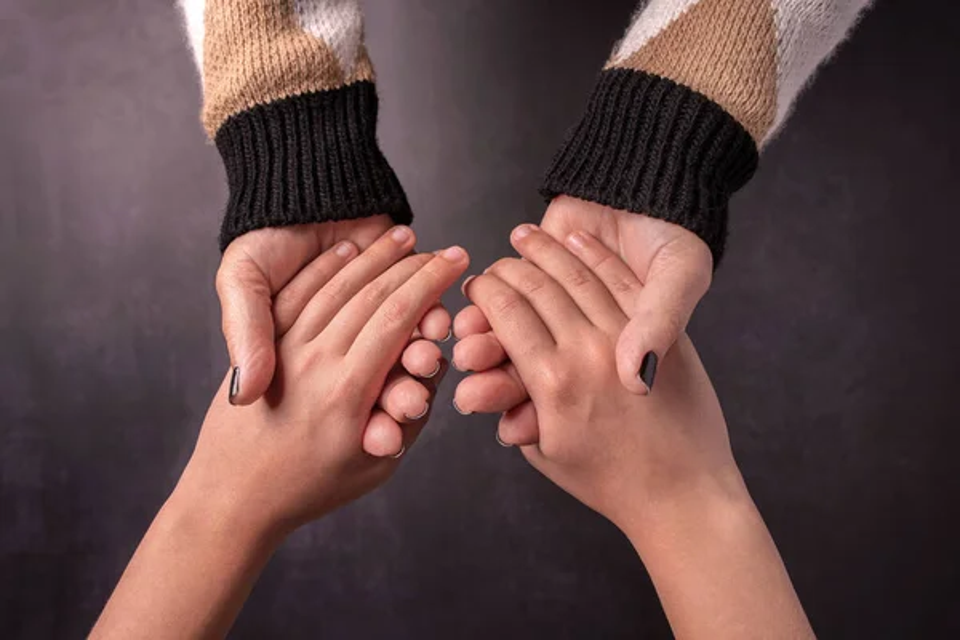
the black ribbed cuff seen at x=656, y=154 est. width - 95mm
